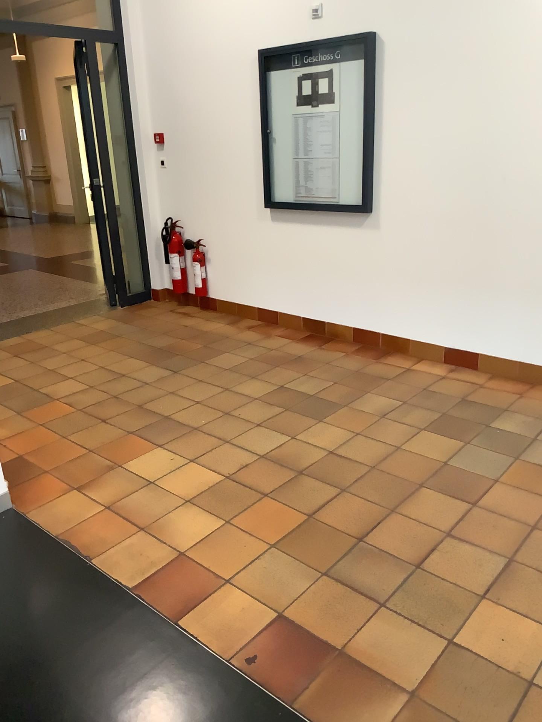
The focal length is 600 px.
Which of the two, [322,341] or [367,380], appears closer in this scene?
[367,380]

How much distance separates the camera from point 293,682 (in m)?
1.76

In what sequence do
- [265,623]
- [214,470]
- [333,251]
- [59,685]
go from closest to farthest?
[59,685], [265,623], [214,470], [333,251]

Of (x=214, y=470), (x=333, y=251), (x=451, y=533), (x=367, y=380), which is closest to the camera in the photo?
(x=451, y=533)

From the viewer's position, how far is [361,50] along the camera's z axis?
3.91 meters

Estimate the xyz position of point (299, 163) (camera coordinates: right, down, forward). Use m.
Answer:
(0.22, -1.42, 4.50)

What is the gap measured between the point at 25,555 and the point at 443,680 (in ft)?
5.18

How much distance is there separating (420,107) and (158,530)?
2975mm

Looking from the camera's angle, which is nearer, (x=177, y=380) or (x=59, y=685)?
(x=59, y=685)

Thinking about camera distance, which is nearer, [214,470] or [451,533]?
[451,533]

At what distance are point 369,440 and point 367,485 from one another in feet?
1.44

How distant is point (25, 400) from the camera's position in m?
3.74

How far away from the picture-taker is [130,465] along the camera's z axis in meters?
2.95

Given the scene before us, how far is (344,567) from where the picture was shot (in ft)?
7.29

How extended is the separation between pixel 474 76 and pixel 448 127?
306 millimetres

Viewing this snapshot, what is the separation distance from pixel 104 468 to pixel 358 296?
2377 millimetres

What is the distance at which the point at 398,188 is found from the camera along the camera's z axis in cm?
403

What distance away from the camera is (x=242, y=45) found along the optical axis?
4.53 meters

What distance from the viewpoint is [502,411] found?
340 centimetres

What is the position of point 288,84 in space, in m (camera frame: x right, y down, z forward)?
(0.13, -1.95, 4.37)

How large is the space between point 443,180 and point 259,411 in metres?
1.87

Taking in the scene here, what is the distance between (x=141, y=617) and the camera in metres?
2.02

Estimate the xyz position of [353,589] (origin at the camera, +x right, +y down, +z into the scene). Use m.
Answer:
(0.29, 0.83, 2.10)
